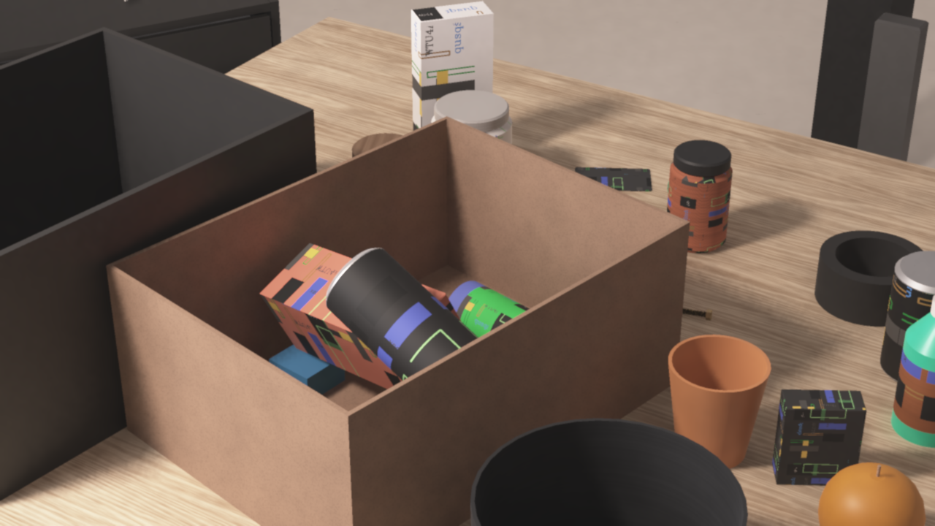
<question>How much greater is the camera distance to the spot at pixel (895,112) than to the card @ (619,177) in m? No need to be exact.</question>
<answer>Around 1.0 m.</answer>
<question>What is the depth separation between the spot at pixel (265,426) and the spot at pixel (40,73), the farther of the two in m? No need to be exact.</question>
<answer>Around 0.3 m.</answer>
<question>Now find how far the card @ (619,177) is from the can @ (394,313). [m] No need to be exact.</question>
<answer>Around 0.6 m.</answer>
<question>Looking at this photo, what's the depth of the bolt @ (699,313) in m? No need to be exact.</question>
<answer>Around 1.6 m.</answer>
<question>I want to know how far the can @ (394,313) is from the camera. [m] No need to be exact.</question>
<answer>Around 1.3 m.</answer>
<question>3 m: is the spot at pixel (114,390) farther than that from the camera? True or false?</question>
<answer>False.</answer>
